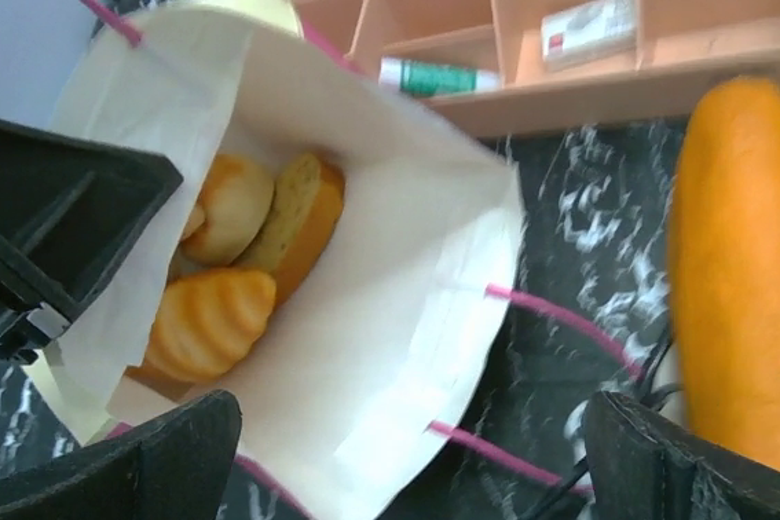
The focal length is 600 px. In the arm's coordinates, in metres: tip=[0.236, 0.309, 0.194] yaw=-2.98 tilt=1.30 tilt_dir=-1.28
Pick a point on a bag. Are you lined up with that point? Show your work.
Bag: at (409, 275)
Going straight down, the gripper lands at: (575, 492)
Gap right in the picture: about -0.072 m
Gap up in the picture: about 0.120 m
Picture right, in the arm's axes = (cos(yaw), sin(yaw)) = (cos(-2.98), sin(-2.98)) = (-0.987, -0.161)
Picture up, in the arm's axes = (-sin(yaw), cos(yaw)) = (0.161, -0.987)
Move = gap right * picture right + gap up * picture up = -0.072 * (-0.987, -0.161) + 0.120 * (0.161, -0.987) = (0.090, -0.107) m
New position = tip + move = (0.236, 0.309) + (0.090, -0.107) = (0.326, 0.202) m
Length of the move = sqrt(0.090^2 + (-0.107)^2) = 0.140 m
Lined up (within 0.02 m)? 0.140 >= 0.02, so no
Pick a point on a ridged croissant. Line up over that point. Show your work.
Ridged croissant: at (209, 323)
Going straight down, the gripper lands at: (575, 492)
Gap right in the picture: about -0.203 m
Gap up in the picture: about 0.110 m
Picture right, in the arm's axes = (cos(yaw), sin(yaw)) = (cos(-2.98), sin(-2.98)) = (-0.987, -0.161)
Picture up, in the arm's axes = (-sin(yaw), cos(yaw)) = (0.161, -0.987)
Move = gap right * picture right + gap up * picture up = -0.203 * (-0.987, -0.161) + 0.110 * (0.161, -0.987) = (0.218, -0.076) m
New position = tip + move = (0.236, 0.309) + (0.218, -0.076) = (0.454, 0.233) m
Length of the move = sqrt(0.218^2 + (-0.076)^2) = 0.231 m
Already lined up (within 0.02 m)? 0.231 >= 0.02, so no
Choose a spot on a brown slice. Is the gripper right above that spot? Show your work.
Brown slice: at (301, 207)
Going straight down, the gripper lands at: (575, 492)
Gap right in the picture: about -0.155 m
Gap up in the picture: about 0.193 m
Picture right, in the arm's axes = (cos(yaw), sin(yaw)) = (cos(-2.98), sin(-2.98)) = (-0.987, -0.161)
Picture up, in the arm's axes = (-sin(yaw), cos(yaw)) = (0.161, -0.987)
Move = gap right * picture right + gap up * picture up = -0.155 * (-0.987, -0.161) + 0.193 * (0.161, -0.987) = (0.184, -0.166) m
New position = tip + move = (0.236, 0.309) + (0.184, -0.166) = (0.420, 0.143) m
Length of the move = sqrt(0.184^2 + (-0.166)^2) = 0.248 m
Lined up (within 0.02 m)? 0.248 >= 0.02, so no
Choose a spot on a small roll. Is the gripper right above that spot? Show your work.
Small roll: at (230, 204)
Going straight down, the gripper lands at: (575, 492)
Gap right in the picture: about -0.192 m
Gap up in the picture: about 0.190 m
Picture right, in the arm's axes = (cos(yaw), sin(yaw)) = (cos(-2.98), sin(-2.98)) = (-0.987, -0.161)
Picture up, in the arm's axes = (-sin(yaw), cos(yaw)) = (0.161, -0.987)
Move = gap right * picture right + gap up * picture up = -0.192 * (-0.987, -0.161) + 0.190 * (0.161, -0.987) = (0.220, -0.157) m
New position = tip + move = (0.236, 0.309) + (0.220, -0.157) = (0.456, 0.152) m
Length of the move = sqrt(0.220^2 + (-0.157)^2) = 0.270 m
Lined up (within 0.02 m)? 0.270 >= 0.02, so no
